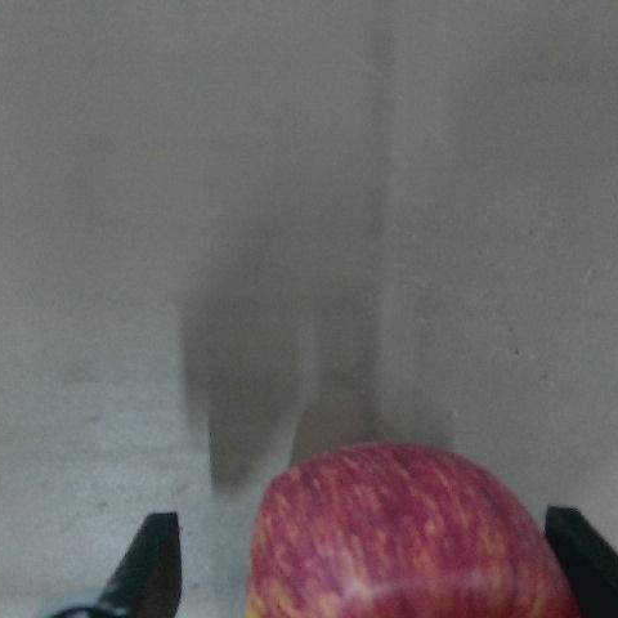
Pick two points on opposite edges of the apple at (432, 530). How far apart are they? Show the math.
True span ≈ 5.6 cm
Endpoints: (255, 530), (538, 530)
Span in the image = 538 - 255 = 283 px
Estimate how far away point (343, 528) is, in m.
0.108
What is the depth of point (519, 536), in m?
0.109
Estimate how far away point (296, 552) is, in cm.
11.0
